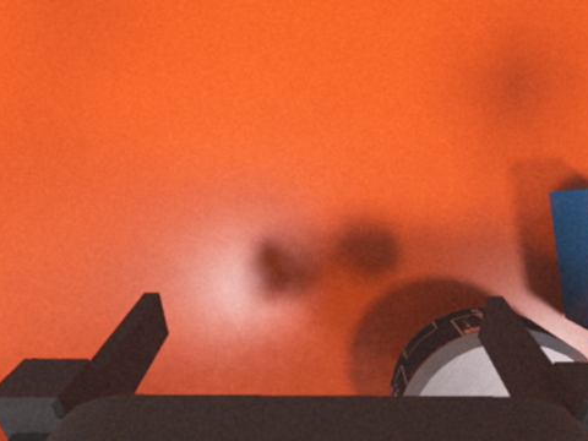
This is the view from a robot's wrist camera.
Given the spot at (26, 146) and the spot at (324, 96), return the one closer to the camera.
The spot at (324, 96)
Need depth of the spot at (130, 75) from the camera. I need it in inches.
7.1 in
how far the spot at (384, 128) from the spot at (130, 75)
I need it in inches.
5.0 in
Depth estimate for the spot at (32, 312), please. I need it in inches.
7.7 in
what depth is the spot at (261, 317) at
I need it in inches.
6.8 in
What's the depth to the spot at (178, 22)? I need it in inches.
6.8 in
